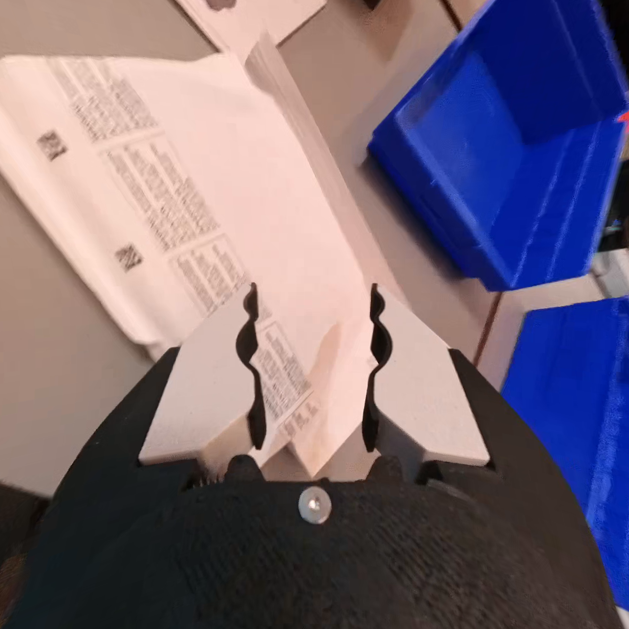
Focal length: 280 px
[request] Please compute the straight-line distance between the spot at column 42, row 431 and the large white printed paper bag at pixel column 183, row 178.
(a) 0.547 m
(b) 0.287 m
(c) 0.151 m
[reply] (c) 0.151 m
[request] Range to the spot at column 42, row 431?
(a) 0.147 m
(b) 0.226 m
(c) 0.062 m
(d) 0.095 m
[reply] (a) 0.147 m
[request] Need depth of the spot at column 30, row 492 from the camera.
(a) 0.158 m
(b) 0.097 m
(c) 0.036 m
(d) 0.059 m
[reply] (a) 0.158 m
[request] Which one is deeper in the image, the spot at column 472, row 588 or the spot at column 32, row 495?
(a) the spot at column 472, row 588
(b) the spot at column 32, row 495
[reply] (b) the spot at column 32, row 495
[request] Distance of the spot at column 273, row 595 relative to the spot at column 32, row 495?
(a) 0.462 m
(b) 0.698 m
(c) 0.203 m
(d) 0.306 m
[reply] (c) 0.203 m
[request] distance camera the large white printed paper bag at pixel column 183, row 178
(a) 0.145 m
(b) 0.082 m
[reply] (a) 0.145 m
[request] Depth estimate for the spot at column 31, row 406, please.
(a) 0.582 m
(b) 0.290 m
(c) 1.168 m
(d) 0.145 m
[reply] (d) 0.145 m
